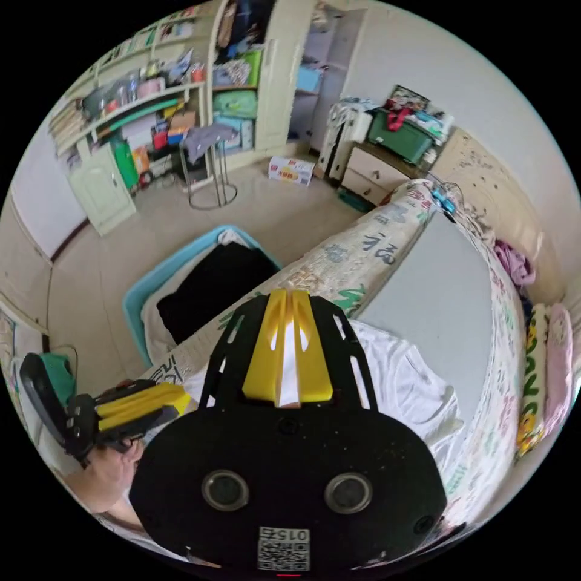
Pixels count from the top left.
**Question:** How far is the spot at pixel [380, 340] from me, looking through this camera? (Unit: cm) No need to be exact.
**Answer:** 29

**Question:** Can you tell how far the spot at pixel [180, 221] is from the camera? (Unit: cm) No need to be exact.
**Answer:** 108

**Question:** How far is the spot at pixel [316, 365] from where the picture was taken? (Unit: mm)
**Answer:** 69

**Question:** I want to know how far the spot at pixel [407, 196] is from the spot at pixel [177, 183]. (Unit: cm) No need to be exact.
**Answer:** 200

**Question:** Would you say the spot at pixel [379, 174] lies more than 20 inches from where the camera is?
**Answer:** yep

